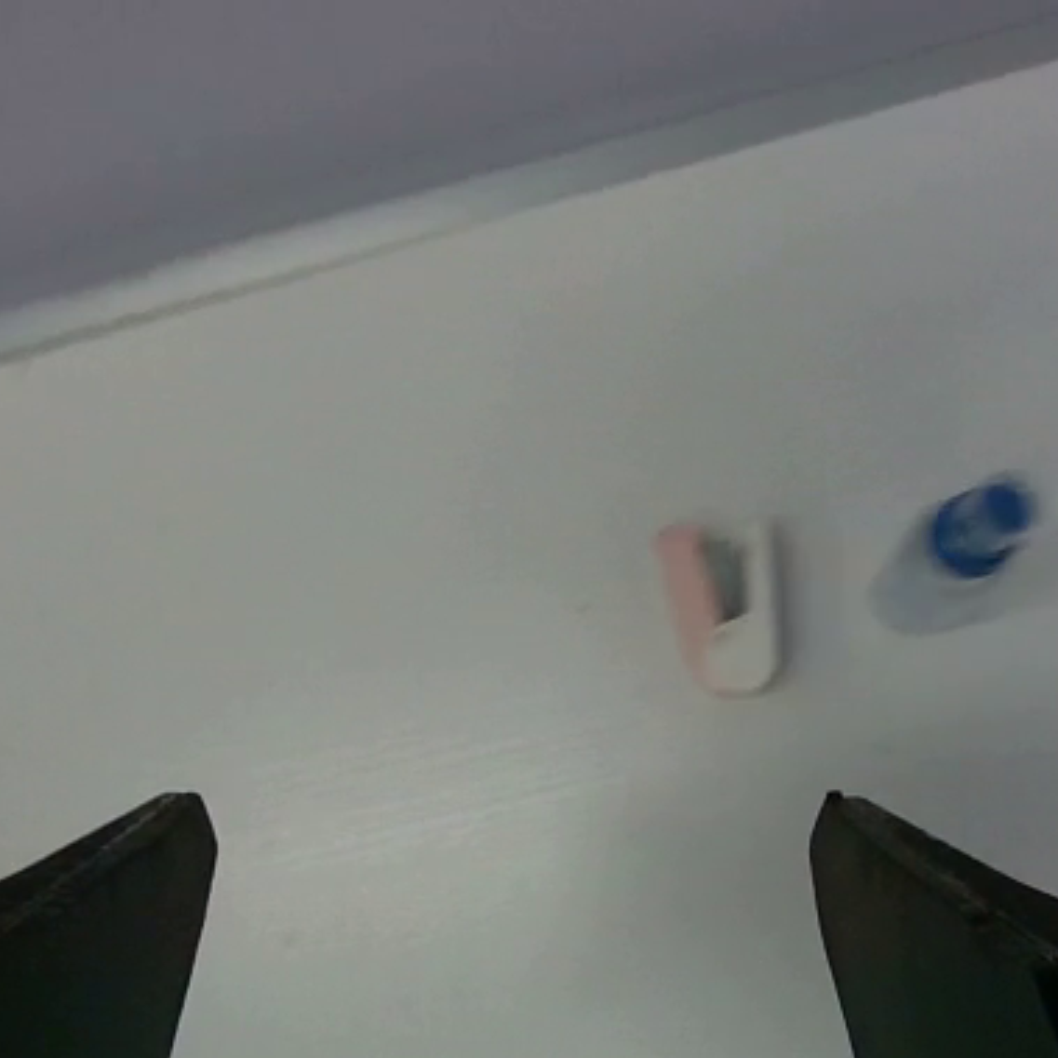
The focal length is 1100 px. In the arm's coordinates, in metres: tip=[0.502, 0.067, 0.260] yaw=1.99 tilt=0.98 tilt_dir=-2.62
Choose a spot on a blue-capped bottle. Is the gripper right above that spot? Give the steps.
Blue-capped bottle: at (939, 584)
Where the gripper would land: (626, 804)
Gap right in the image ≈ 0.112 m
Gap up in the image ≈ 0.076 m
Image right, in the arm's axes = (cos(yaw), sin(yaw)) = (cos(1.99), sin(1.99)) = (-0.407, 0.913)
Image up, in the arm's axes = (-sin(yaw), cos(yaw)) = (-0.913, -0.407)
Move = gap right × image right + gap up × image up = 0.112 × (-0.407, 0.913) + 0.076 × (-0.913, -0.407) = (-0.115, 0.071) m
Target = tip + move = (0.502, 0.067) + (-0.115, 0.071) = (0.387, 0.138) m
Length of the move = √((-0.115)² + 0.071²) = 0.135 m
Lined up (within 0.02 m)? 0.135 ≥ 0.02, so no
